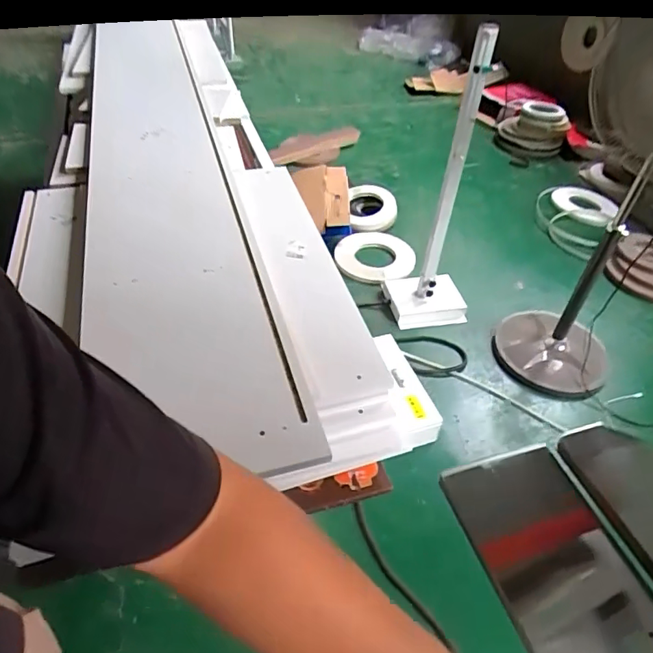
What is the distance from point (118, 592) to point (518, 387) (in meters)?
1.514

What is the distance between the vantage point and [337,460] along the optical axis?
2.562 ft

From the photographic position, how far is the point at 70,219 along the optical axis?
1096mm

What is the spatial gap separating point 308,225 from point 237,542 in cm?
89.5

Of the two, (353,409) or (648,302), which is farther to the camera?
(648,302)

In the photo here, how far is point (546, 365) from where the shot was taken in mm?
2064

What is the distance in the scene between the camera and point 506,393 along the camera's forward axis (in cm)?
195.4

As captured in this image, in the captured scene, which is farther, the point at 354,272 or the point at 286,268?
the point at 354,272

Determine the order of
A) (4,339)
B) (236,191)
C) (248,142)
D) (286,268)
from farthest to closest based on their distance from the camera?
(248,142) → (236,191) → (286,268) → (4,339)

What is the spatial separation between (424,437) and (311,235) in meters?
0.851

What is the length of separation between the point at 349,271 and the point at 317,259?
1361mm

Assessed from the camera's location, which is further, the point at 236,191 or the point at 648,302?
the point at 648,302

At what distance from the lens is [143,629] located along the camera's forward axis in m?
1.252

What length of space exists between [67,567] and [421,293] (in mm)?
1709

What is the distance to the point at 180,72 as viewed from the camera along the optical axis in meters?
1.682

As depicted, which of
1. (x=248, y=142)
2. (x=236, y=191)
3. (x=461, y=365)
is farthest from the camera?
(x=461, y=365)

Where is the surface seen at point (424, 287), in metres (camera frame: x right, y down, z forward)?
(0.419, -0.167, 2.143)

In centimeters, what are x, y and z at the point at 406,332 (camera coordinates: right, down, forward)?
(33.3, 2.6, 208.8)

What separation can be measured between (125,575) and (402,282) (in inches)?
60.62

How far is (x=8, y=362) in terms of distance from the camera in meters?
0.219

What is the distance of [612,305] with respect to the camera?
2.382 m

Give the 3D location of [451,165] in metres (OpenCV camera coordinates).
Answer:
(0.438, -0.564, 1.766)

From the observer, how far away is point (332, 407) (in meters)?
0.808
